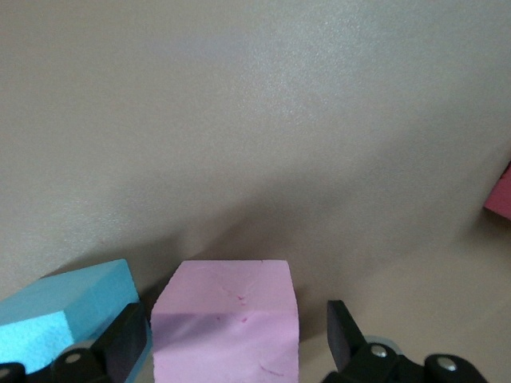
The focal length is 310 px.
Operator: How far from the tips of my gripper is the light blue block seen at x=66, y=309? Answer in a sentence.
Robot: The separation between the fingertips and the light blue block seen at x=66, y=309 measures 7.9 cm.
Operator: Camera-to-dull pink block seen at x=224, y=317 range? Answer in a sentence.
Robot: The depth of the dull pink block seen at x=224, y=317 is 12.9 cm.
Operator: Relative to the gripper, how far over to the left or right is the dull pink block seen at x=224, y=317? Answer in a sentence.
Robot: The TCP must translate sideways to align with the dull pink block seen at x=224, y=317, by 0.3 cm left.
